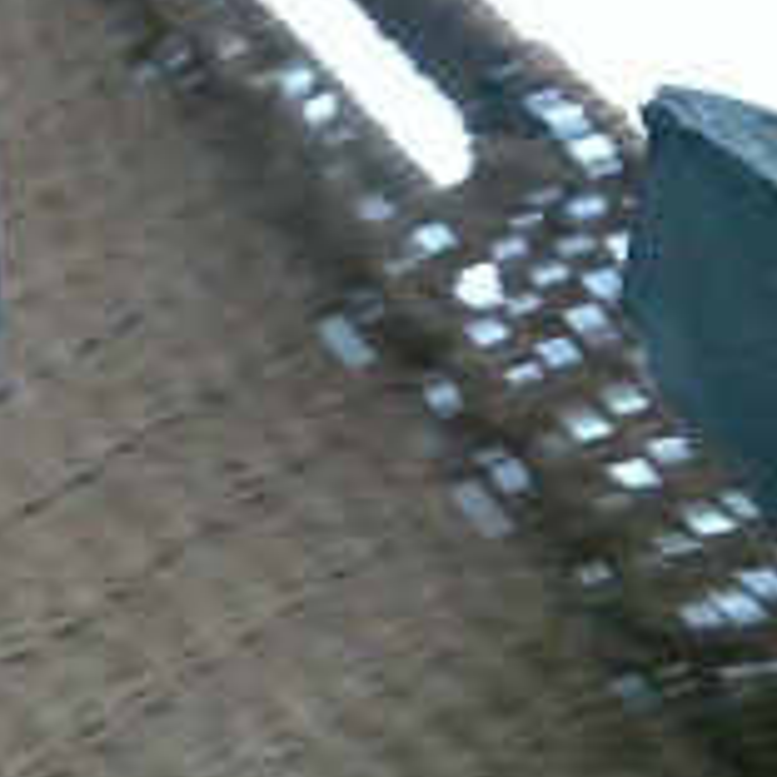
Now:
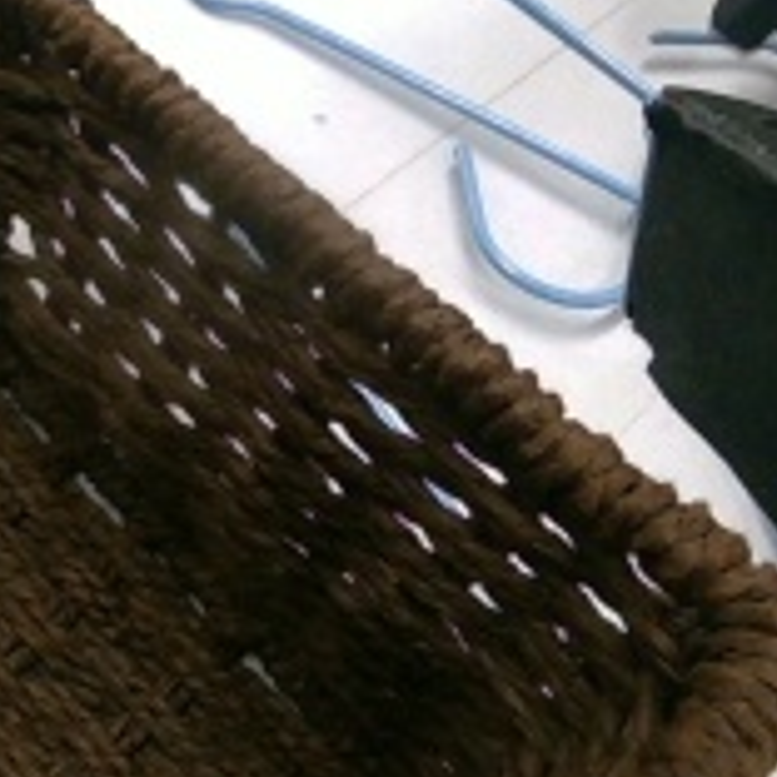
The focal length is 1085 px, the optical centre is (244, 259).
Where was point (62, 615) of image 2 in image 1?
[462, 621]
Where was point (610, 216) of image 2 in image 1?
out of view
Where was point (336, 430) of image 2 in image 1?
out of view
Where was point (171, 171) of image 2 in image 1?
hidden
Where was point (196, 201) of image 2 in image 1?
hidden
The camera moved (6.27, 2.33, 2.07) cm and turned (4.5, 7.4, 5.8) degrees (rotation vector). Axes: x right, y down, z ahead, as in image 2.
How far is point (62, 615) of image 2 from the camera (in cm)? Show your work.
Match in image 1: (462, 621)
Lens distortion: small
Corrected for the turn = (462, 621) rotated by (-4.5, -7.4, -5.8) degrees = (363, 693)
Parallax in x = 363 - 62 = 301 px
Pixels from centre = 363 - 244 = 119 px
Depth = (focal length × move right - pixels from centre × move ahead) / parallax = (1085 × 6.27 - 119 × 2.07) / 301 = (6802.95 - 246.33) / 301 = 6556.62 / 301 = 21.8 cm
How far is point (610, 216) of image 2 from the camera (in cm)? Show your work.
Match in image 1: out of view, so can't triangulate
Depth ≈ 30.4 cm
